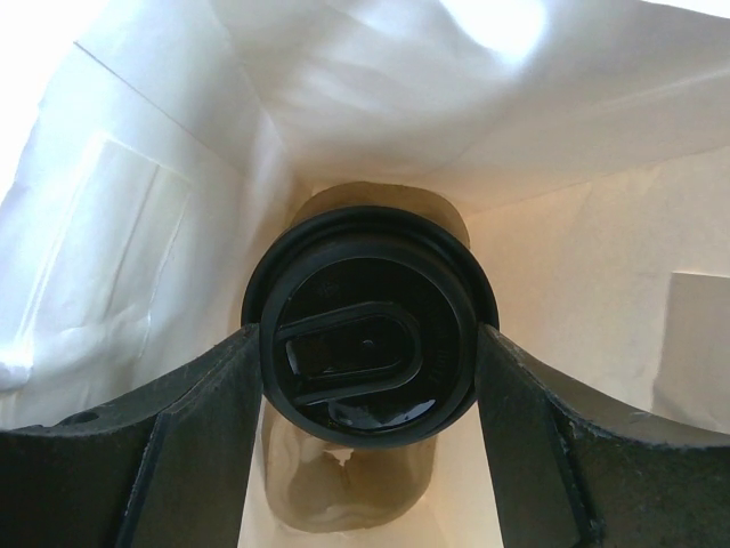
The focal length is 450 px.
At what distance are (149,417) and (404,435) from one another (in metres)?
0.089

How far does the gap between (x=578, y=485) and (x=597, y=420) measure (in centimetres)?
1.0

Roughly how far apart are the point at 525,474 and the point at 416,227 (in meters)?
0.074

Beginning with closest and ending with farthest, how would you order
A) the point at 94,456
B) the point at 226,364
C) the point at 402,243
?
1. the point at 94,456
2. the point at 226,364
3. the point at 402,243

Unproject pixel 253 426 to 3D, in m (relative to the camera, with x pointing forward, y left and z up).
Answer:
(0.124, 0.033, -0.040)

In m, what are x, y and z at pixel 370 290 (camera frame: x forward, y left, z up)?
(0.138, 0.001, -0.003)

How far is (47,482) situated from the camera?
5.0 cm

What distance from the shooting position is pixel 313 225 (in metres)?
0.135

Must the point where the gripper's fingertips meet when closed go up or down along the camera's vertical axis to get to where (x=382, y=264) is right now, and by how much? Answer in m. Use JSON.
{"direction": "up", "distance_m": 0.023}

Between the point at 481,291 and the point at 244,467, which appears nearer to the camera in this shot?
the point at 244,467

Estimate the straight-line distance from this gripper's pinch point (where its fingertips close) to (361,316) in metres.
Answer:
0.016

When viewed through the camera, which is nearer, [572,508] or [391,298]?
[572,508]

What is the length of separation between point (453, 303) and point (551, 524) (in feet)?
0.219

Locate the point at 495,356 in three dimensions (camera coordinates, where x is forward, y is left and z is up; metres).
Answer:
(0.117, -0.032, -0.020)

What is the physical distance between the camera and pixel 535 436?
8.6 cm

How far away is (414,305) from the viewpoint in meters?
0.137

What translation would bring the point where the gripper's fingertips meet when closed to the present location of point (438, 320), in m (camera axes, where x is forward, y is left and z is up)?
(-0.012, -0.021, 0.006)

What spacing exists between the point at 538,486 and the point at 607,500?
0.025 meters

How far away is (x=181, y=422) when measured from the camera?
0.254 feet

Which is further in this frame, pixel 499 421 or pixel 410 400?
pixel 410 400

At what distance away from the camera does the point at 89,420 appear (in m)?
0.072

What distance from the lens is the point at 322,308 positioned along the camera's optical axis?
139 mm

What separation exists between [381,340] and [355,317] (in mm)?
12

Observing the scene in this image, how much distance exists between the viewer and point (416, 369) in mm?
137

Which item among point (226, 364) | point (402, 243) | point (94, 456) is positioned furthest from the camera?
point (402, 243)

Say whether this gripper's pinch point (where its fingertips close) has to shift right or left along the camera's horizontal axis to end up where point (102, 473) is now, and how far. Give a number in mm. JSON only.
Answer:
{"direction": "left", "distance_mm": 32}

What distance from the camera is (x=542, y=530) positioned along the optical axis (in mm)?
84
